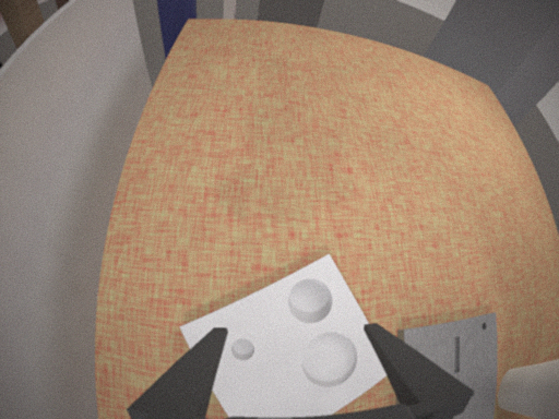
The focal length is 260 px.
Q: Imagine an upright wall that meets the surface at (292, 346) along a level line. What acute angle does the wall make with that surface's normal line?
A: roughly 0°
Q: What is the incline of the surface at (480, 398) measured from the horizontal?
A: roughly 0°
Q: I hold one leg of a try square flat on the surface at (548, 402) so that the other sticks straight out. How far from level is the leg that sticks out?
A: roughly 7°
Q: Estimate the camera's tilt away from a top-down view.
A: roughly 26°
